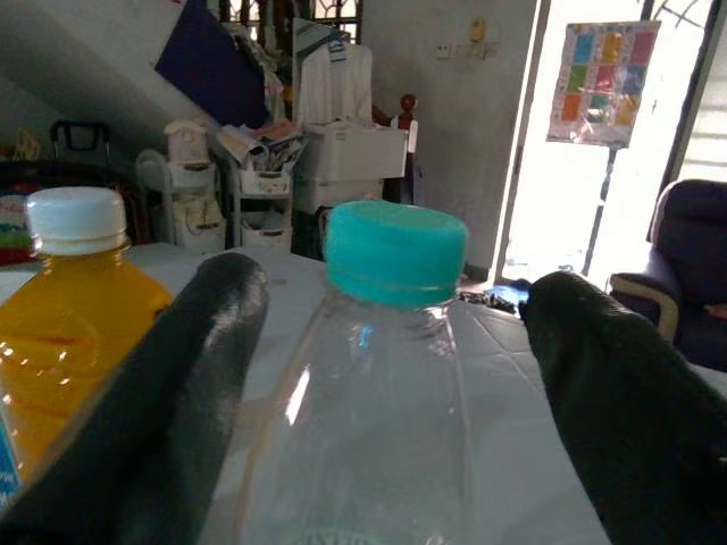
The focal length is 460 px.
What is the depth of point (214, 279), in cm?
8.6
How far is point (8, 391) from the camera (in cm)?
17.2
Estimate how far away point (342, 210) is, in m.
0.087
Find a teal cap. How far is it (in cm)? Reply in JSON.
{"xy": [392, 254], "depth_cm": 8.0}
